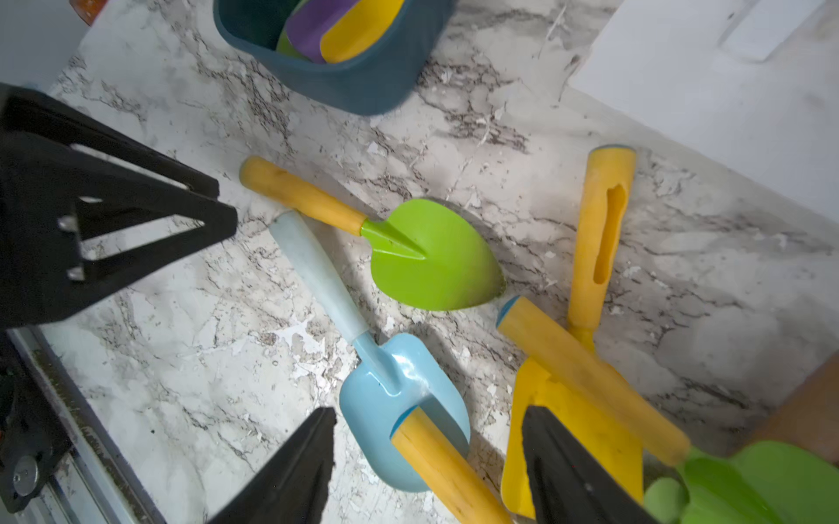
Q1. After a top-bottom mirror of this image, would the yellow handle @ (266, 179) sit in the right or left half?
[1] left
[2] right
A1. 1

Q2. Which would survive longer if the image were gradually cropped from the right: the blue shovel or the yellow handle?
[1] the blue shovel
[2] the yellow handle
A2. 2

